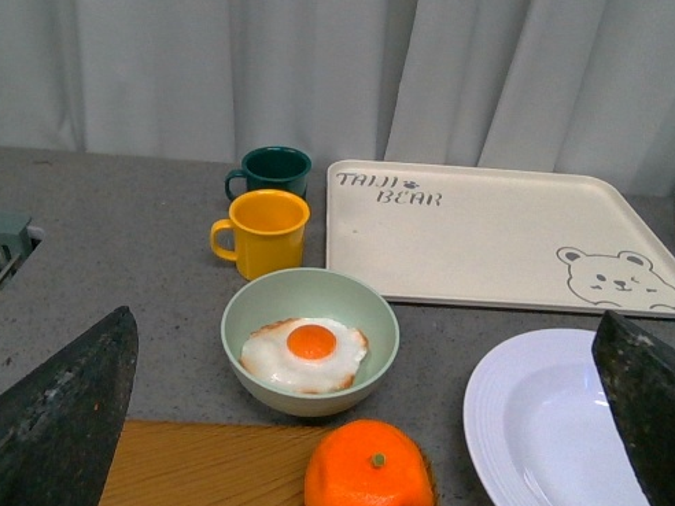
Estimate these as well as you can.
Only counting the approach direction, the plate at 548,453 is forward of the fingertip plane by 17.6 cm.
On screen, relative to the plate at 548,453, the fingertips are higher.
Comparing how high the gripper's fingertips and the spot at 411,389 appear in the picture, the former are higher.
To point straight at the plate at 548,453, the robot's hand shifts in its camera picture down.
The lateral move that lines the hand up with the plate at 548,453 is 16.0 cm right.
